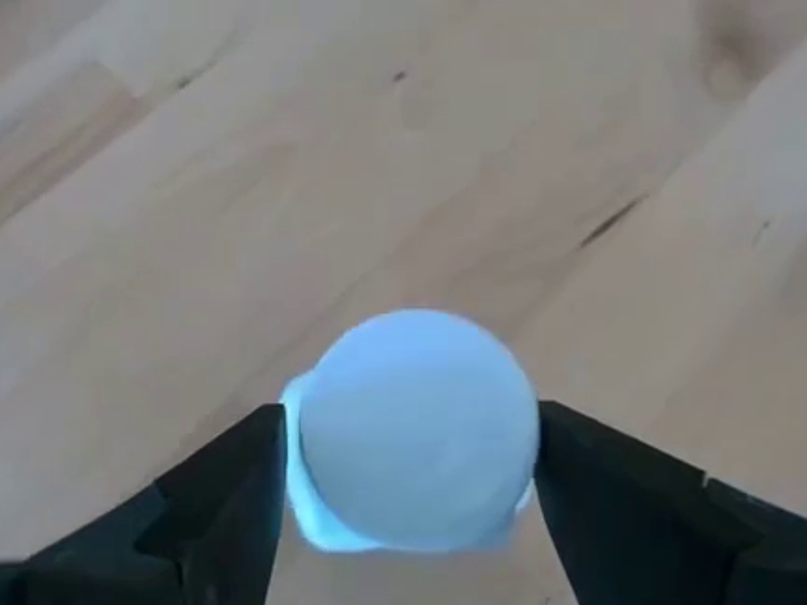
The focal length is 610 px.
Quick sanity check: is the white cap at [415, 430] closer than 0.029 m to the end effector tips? Yes
